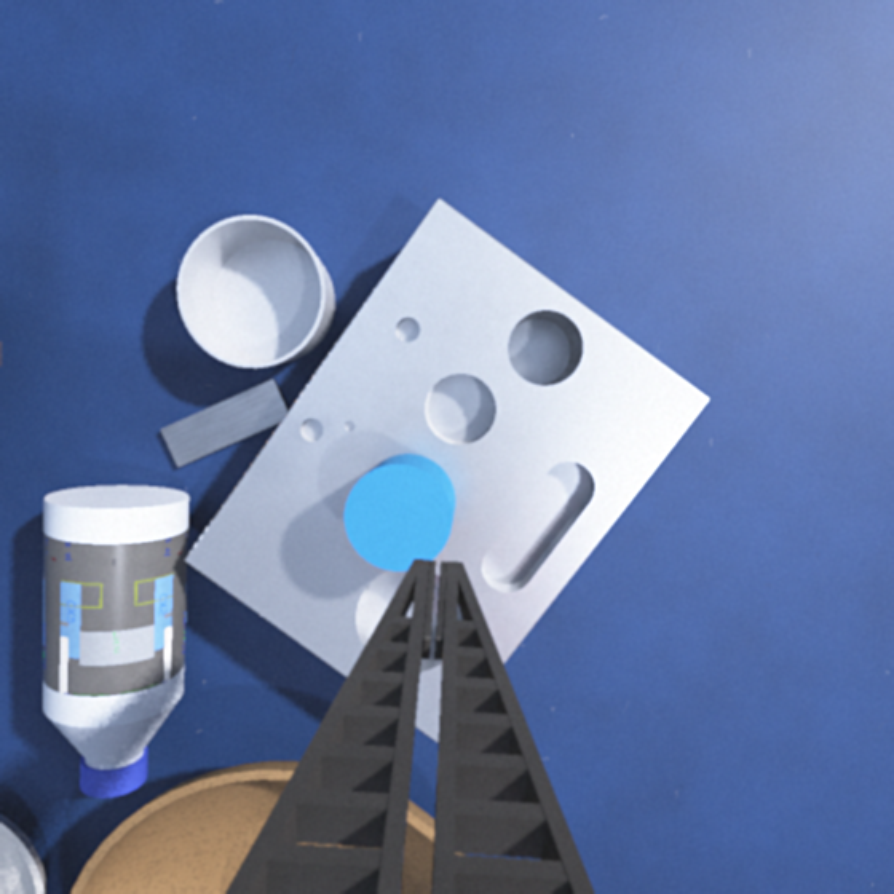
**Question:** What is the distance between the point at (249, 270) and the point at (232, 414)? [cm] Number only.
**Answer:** 7.2

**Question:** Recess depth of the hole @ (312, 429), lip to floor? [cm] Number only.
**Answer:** 0.6

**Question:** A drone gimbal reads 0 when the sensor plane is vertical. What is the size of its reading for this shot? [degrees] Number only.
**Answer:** 84

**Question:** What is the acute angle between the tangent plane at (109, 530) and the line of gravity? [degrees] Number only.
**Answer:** 69

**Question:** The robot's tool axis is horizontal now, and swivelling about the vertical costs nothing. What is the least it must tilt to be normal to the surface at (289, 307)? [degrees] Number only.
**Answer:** 90

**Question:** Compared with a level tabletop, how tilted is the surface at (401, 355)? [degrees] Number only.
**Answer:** 0

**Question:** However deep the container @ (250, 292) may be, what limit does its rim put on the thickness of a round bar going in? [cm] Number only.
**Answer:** 6.4

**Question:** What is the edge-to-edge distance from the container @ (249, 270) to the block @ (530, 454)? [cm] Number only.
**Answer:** 1.3

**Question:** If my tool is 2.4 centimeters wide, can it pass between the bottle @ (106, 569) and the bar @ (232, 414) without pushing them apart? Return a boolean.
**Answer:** False

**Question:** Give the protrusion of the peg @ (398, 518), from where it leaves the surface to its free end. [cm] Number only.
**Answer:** 3.8

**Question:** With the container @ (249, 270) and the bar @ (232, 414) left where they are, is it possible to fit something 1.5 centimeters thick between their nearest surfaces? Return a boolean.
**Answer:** False

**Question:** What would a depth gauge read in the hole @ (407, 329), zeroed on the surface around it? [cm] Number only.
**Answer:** 0.8

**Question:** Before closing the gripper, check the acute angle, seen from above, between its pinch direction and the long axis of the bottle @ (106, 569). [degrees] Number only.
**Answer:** 90

